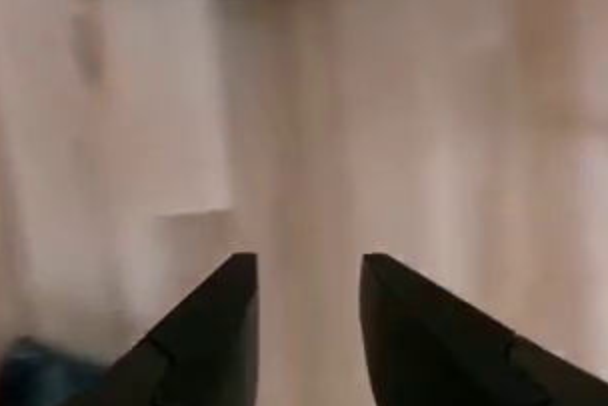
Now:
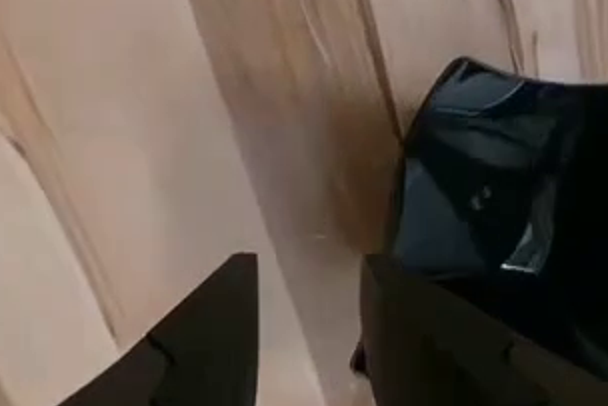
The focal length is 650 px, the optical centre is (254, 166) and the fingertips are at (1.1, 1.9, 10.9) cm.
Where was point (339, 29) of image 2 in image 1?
[9, 289]
